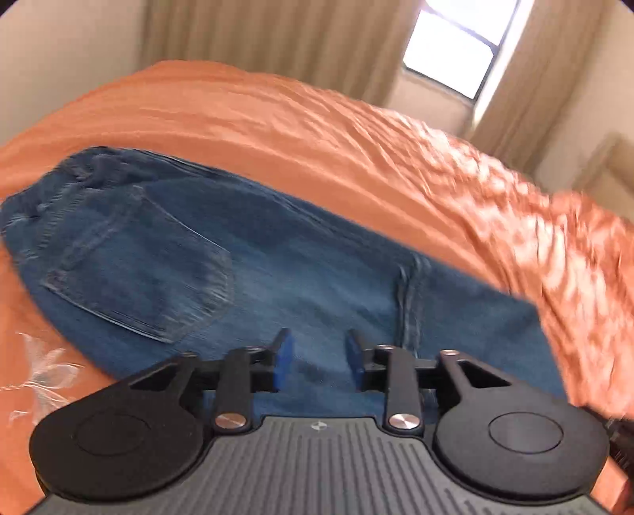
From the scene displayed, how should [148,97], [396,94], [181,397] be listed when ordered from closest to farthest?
[181,397]
[148,97]
[396,94]

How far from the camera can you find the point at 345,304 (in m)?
0.293

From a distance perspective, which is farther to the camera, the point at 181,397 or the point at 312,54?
the point at 312,54

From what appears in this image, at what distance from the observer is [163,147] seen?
0.360 meters

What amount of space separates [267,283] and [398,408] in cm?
21.9

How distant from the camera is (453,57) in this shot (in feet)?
4.591

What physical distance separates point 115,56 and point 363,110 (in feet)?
4.057

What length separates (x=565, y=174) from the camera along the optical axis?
1392mm

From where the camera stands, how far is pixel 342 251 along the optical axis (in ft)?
1.077

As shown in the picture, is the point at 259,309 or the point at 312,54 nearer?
the point at 259,309

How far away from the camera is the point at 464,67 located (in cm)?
144.0

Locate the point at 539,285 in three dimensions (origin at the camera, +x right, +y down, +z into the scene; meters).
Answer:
(0.430, 0.036, 0.469)

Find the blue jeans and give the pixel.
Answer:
(277,269)

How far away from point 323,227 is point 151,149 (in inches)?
10.76

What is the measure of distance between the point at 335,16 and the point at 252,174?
132.6 centimetres

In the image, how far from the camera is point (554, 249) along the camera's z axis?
63.8 centimetres

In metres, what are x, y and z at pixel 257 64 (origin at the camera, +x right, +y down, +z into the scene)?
(-0.326, -1.046, 1.258)

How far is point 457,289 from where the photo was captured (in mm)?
364
